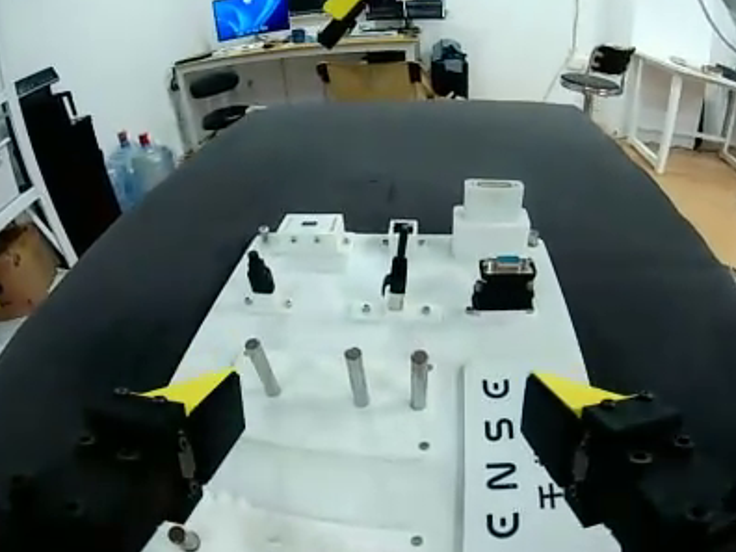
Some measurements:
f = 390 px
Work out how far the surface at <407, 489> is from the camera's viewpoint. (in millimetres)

164 mm

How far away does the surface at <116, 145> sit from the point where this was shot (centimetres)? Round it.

182 cm

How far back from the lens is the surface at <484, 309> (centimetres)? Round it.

24 cm

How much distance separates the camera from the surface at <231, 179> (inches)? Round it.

19 in

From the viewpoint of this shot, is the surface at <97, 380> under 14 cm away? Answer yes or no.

no

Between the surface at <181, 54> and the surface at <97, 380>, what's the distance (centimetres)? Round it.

275 cm

